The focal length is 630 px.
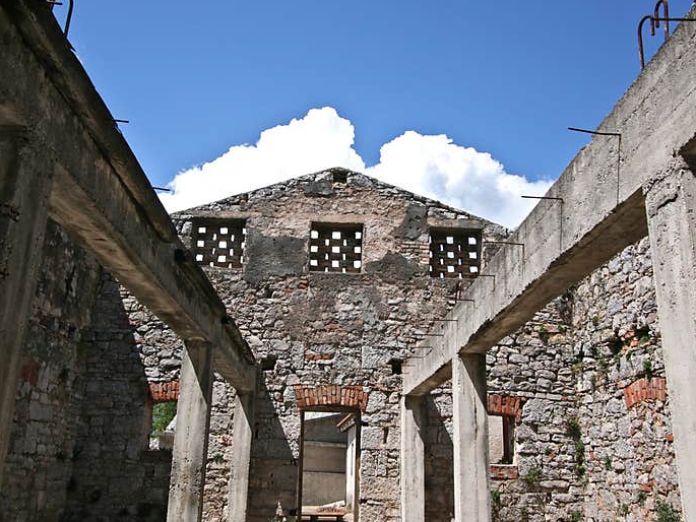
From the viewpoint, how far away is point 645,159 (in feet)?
11.6

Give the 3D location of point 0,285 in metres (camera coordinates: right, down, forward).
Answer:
(-1.55, 0.11, 2.77)

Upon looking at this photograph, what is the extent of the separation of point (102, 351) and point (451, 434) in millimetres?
6123

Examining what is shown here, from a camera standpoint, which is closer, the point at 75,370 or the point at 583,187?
the point at 583,187

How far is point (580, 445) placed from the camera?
1056 centimetres

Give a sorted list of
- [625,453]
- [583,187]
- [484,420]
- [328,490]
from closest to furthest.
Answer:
1. [583,187]
2. [484,420]
3. [625,453]
4. [328,490]

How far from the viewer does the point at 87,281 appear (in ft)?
35.3

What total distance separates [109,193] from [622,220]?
327 centimetres

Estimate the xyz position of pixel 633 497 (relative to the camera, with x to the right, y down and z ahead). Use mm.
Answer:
(4033, 3342, 8909)

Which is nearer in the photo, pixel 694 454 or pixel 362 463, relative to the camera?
pixel 694 454

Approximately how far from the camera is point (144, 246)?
492 centimetres

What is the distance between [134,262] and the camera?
4.81 metres

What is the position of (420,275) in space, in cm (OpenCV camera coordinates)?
(130, 27, 1148)

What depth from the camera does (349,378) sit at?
10.8 metres

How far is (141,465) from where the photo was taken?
10.1 metres

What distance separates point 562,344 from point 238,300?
5.81 meters

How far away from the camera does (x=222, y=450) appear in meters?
10.3

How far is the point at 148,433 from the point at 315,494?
11.0 meters

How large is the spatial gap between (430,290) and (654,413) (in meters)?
4.21

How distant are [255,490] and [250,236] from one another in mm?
4431

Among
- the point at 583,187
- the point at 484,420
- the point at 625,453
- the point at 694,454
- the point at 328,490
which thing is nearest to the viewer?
the point at 694,454

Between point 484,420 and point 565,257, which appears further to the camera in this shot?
point 484,420

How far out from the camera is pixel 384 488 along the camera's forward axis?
33.3ft
